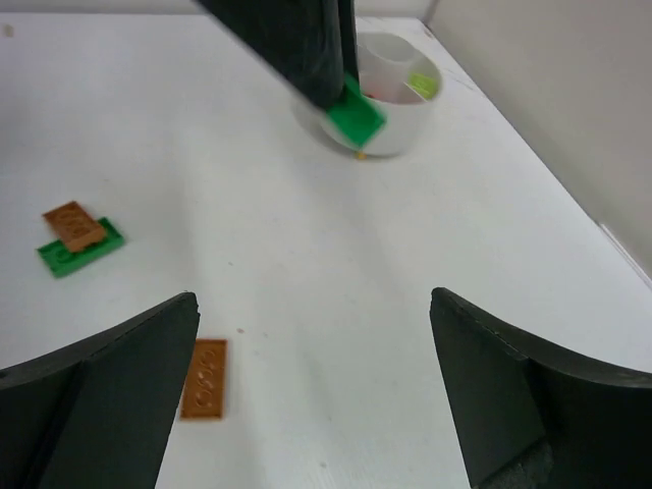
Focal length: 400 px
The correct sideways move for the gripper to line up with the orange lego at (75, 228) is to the left.
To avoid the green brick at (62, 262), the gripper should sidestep right.
